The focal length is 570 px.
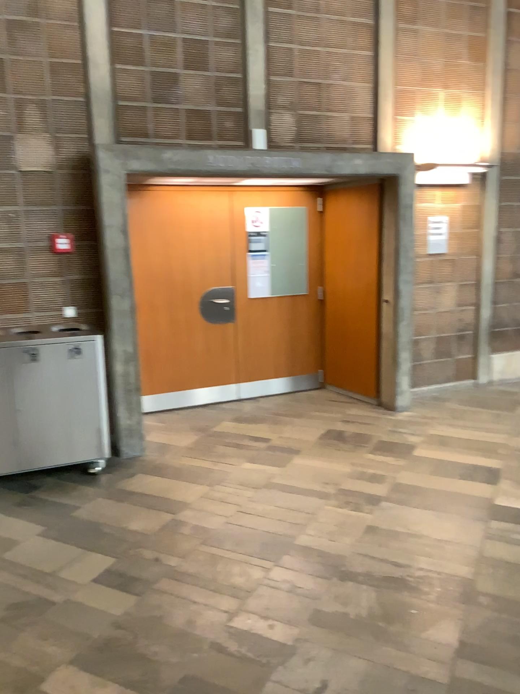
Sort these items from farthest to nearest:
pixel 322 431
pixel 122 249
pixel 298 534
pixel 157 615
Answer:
pixel 322 431, pixel 122 249, pixel 298 534, pixel 157 615

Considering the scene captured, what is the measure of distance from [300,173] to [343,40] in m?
1.23

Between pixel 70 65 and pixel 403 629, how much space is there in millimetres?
4075

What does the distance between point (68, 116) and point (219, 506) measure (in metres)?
2.93

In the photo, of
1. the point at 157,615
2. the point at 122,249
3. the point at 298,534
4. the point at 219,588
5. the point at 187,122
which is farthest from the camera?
the point at 187,122

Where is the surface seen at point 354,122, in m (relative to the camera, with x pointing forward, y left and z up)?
(4.92, -0.82, 1.86)

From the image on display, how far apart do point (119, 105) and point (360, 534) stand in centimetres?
338

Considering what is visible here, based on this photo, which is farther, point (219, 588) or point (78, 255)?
point (78, 255)

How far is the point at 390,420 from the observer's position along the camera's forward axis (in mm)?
4977

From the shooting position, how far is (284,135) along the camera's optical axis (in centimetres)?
475

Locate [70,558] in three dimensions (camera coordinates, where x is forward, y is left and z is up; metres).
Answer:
(2.96, 0.97, -1.13)

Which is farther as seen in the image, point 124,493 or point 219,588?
point 124,493

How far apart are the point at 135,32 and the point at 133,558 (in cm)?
359

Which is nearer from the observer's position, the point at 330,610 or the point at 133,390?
the point at 330,610

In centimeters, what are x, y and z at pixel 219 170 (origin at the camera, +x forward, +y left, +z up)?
(435, 30, 128)

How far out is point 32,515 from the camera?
3432mm

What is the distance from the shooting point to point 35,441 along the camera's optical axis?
383 cm

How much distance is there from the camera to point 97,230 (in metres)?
4.32

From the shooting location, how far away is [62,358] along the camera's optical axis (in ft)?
12.5

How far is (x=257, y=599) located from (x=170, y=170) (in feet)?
9.79

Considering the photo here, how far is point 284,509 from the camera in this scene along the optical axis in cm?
343

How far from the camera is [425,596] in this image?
258 cm

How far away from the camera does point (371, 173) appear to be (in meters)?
4.82
